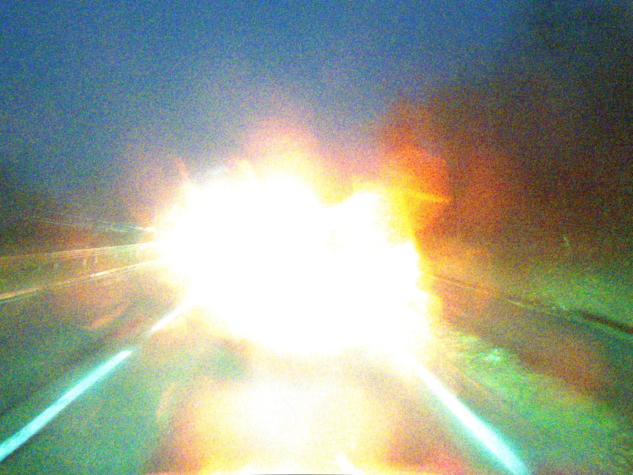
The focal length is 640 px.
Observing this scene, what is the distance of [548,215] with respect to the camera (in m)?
21.1

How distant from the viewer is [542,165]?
22540mm

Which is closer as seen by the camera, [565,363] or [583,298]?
[565,363]

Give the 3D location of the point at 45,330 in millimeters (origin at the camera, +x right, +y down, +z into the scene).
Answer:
(-3964, 1302, 9248)

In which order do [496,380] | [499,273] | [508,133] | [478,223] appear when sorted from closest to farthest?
[496,380] < [499,273] < [508,133] < [478,223]

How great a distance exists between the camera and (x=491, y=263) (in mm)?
23134

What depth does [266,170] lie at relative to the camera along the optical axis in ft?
23.6

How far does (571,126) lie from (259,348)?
15117 millimetres

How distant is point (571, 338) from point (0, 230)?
3420cm

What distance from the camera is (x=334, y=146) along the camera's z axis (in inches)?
284

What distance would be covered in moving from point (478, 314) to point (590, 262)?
6998 mm

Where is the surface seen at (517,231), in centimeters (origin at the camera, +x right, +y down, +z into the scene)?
(746, -21, 2390)

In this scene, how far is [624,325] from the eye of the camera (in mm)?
11741

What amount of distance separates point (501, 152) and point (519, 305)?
48.9 feet

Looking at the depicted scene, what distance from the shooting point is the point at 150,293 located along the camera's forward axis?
15334 mm

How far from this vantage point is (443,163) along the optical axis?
32178 millimetres

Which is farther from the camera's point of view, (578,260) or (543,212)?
(543,212)

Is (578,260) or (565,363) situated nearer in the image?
(565,363)

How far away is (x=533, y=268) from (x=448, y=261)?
9.29 m

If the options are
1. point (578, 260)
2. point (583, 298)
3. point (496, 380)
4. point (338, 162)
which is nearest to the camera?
point (496, 380)

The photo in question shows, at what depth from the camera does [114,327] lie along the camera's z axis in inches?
387

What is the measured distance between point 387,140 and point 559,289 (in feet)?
93.8

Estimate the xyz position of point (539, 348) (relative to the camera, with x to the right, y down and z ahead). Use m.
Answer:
(2.88, 1.36, 8.35)
